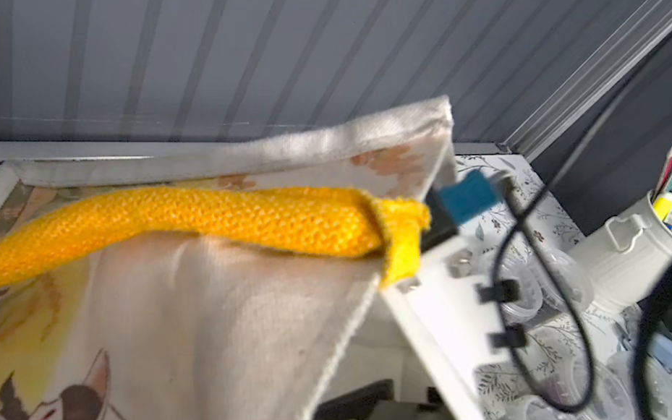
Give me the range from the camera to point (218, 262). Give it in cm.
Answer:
Roughly 11.2 cm.
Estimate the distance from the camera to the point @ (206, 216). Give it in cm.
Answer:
Roughly 11.8 cm.
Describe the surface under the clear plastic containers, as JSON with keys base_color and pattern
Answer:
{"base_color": "white", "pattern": "grey leafy/branch print"}
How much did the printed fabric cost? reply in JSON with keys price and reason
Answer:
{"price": null, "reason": "can't tell the cost from a photo"}
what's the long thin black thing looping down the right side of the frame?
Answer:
a black cable
